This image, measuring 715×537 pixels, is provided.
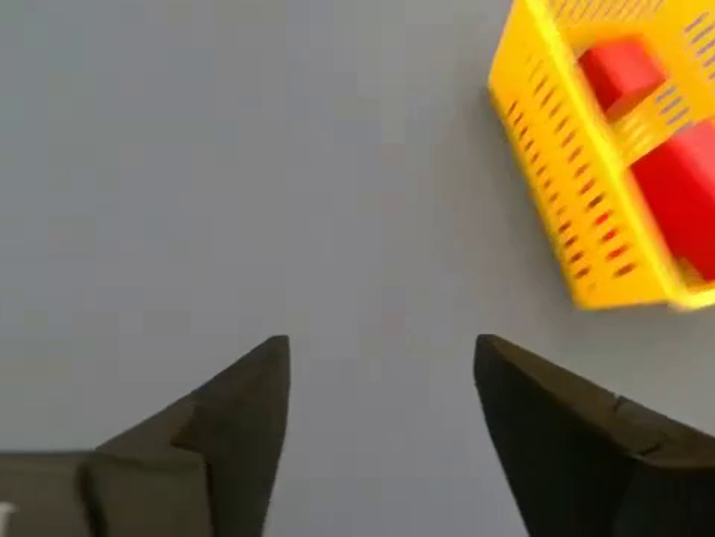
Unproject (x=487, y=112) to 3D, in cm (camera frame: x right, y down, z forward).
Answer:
(6.3, -7.5, 23.6)

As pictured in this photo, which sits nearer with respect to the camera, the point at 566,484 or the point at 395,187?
the point at 566,484

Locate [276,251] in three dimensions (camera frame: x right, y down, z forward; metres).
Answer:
(-0.032, -0.007, 0.188)

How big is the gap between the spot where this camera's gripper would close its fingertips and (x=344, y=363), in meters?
0.07

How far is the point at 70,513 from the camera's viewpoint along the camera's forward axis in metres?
0.03

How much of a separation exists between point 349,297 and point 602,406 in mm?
123

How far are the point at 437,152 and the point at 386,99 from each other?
0.116 ft

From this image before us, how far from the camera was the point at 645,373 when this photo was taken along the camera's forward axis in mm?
204

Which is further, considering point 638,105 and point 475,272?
point 638,105

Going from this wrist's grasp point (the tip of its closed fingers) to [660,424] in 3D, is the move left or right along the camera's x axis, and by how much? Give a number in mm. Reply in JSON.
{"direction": "right", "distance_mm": 36}

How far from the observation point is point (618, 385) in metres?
0.20

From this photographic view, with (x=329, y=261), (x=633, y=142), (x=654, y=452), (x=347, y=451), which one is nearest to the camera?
(x=654, y=452)

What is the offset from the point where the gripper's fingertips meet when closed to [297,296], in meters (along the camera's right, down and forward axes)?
(-0.028, -0.009, 0.074)

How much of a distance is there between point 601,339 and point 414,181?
0.10m

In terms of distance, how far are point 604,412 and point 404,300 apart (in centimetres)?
12.5

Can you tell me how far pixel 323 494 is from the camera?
16.2 centimetres

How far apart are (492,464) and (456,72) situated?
181 mm

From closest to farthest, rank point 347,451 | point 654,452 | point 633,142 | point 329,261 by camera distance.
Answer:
point 654,452
point 347,451
point 329,261
point 633,142

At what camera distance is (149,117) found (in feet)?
0.65

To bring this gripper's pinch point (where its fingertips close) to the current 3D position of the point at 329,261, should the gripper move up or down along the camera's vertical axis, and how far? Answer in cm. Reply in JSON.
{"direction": "up", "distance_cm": 2.2}

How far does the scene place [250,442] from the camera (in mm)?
73

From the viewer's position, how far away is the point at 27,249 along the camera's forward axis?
168mm

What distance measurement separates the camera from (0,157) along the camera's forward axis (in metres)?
0.18

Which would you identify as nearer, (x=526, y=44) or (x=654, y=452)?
(x=654, y=452)

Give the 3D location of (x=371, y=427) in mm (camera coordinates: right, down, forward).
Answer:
(5, 57, 173)

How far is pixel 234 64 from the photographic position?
0.704 ft

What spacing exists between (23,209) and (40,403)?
7.2 cm
